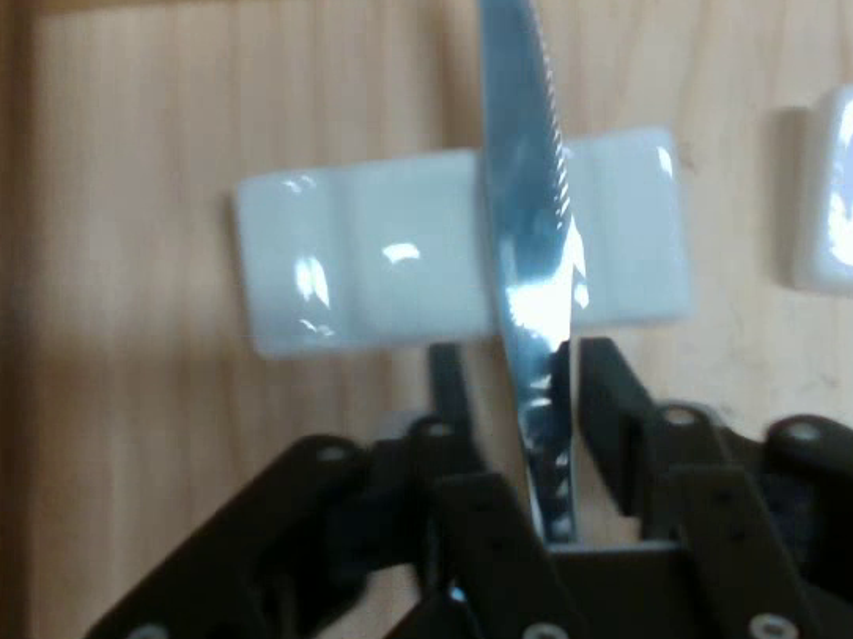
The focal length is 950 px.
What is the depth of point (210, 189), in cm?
24.2
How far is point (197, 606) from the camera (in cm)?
10.7
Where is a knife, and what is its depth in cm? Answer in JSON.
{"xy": [524, 191], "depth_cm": 19.8}
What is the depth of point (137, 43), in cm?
25.1
